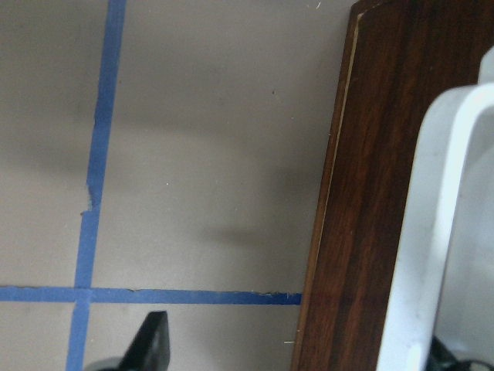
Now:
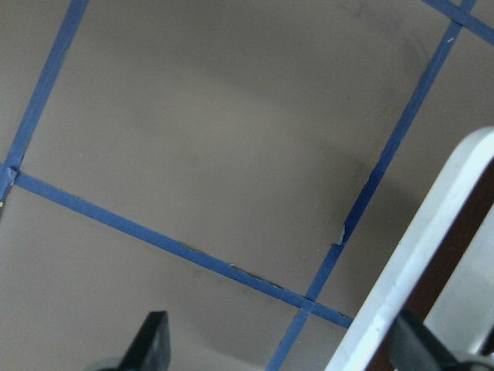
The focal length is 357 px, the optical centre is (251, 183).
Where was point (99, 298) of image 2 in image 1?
out of view
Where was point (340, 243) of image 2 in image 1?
[90, 208]
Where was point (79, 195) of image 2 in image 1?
out of view
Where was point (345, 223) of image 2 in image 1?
[87, 183]
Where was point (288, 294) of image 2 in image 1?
[50, 291]
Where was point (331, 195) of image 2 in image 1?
[53, 154]
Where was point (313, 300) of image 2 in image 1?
[88, 286]
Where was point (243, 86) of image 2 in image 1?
out of view
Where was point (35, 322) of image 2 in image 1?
out of view
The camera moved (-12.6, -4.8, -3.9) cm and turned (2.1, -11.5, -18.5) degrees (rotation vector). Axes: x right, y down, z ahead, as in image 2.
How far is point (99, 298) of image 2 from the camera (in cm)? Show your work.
Same point in image 1: out of view, so can't triangulate
Depth by eye ≈ 26.9 cm
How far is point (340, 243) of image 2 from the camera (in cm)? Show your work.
Same point in image 1: (90, 208)
Lens distortion: small
With the camera's turn undone = (90, 208) rotated by (-2.1, 11.5, 18.5) degrees = (167, 181)
Shift in x = 167 - 340 = -173 px
Pixels from centre = 167 - 251 = -84 px
Depth = (focal length * move right - pixels from centre * move ahead) / shift = (357 * (-12.6) - (-84) * (-3.9)) / (-173) = (-4498.2 - 327.6) / (-173) = -4825.8 / (-173) = 27.9 cm
